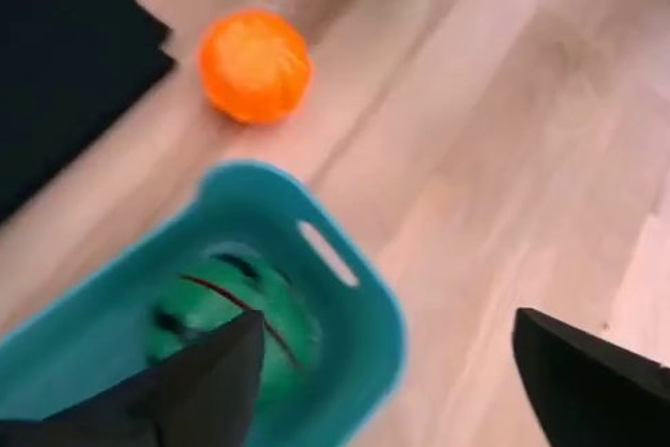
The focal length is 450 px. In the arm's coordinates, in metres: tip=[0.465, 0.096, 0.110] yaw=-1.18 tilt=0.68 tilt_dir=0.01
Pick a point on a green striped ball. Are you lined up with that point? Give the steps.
Green striped ball: at (215, 306)
Going straight down, the gripper lands at: (299, 348)
Error right in the picture ≈ -0.040 m
Error up in the picture ≈ 0.010 m
Picture right, in the arm's axes = (cos(yaw), sin(yaw)) = (cos(-1.18), sin(-1.18)) = (0.381, -0.925)
Picture up, in the arm's axes = (-sin(yaw), cos(yaw)) = (0.925, 0.381)
Move = error right × picture right + error up × picture up = -0.040 × (0.381, -0.925) + 0.010 × (0.925, 0.381) = (-0.006, 0.041) m
Goal = tip + move = (0.465, 0.096) + (-0.006, 0.041) = (0.459, 0.137) m
Length of the move = √((-0.006)² + 0.041²) = 0.041 m
Lined up (within 0.02 m)? 0.041 ≥ 0.02, so no
